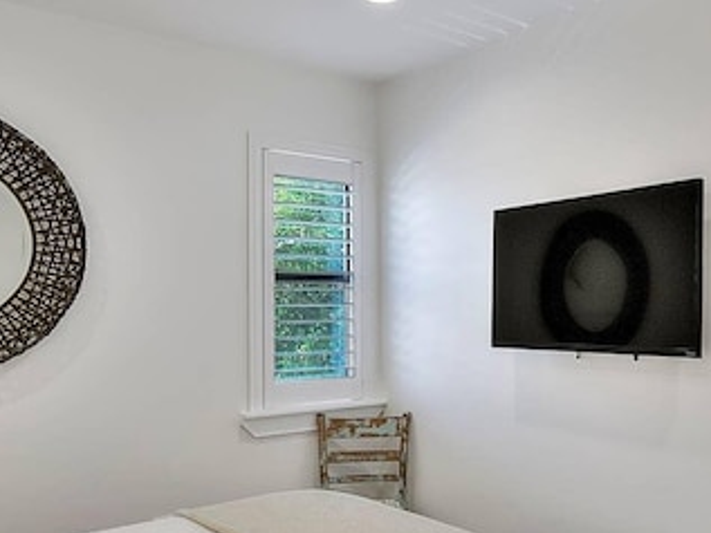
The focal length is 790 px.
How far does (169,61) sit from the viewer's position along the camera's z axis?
3314 millimetres

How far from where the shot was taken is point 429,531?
218 centimetres

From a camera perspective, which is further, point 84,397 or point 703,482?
point 84,397

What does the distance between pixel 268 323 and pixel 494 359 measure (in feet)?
3.31

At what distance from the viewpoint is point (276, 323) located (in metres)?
3.55

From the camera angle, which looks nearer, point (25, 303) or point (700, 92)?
point (700, 92)

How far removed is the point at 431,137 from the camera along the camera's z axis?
138 inches

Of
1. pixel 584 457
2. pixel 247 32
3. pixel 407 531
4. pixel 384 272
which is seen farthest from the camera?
pixel 384 272

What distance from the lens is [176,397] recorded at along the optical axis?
10.7ft

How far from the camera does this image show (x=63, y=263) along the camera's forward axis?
302cm

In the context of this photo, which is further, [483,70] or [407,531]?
[483,70]

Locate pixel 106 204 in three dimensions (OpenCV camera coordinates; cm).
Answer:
(-92, -22, 316)

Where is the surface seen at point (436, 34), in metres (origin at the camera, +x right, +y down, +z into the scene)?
(0.33, -0.91, 3.14)

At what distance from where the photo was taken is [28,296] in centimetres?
296

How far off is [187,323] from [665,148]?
6.45 feet

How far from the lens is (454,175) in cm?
337

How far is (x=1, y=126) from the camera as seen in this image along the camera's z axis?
9.69 feet

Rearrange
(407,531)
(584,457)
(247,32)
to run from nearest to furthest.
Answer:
1. (407,531)
2. (584,457)
3. (247,32)

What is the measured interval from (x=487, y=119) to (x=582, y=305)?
96 centimetres

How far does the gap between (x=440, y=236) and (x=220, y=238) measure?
92cm

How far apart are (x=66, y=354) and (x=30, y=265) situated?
346 mm

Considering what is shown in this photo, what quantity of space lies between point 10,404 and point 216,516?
945 millimetres

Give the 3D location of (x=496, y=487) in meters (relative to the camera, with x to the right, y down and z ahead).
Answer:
(0.57, 0.89, 3.09)
